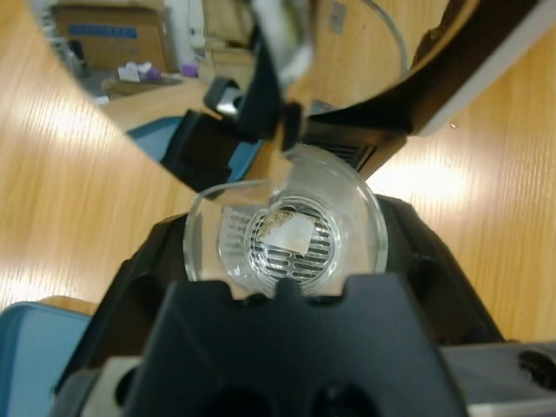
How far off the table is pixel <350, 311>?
Its height is 14.4 cm.

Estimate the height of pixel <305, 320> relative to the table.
It's 14.6 cm up.

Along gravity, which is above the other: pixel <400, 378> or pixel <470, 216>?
It's pixel <400, 378>.

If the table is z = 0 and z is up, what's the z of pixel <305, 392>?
It's 15.4 cm up.

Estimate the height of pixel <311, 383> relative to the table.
It's 15.3 cm up.

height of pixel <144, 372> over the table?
Its height is 15.3 cm.

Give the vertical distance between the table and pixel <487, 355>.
Its height is 14.4 cm.

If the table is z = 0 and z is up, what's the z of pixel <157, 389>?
It's 15.5 cm up.

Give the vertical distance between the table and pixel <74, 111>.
It's 0.0 cm up.

